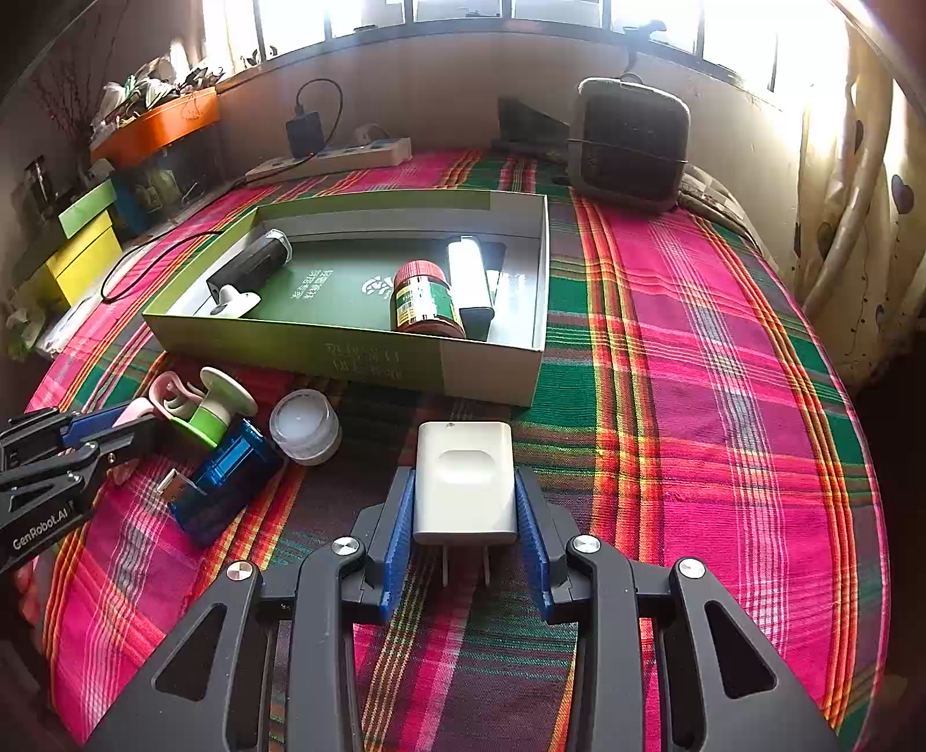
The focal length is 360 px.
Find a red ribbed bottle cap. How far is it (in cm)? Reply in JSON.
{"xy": [419, 267], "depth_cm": 16.5}
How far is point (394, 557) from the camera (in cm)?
7.7
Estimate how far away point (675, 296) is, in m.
0.202
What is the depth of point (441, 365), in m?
0.139
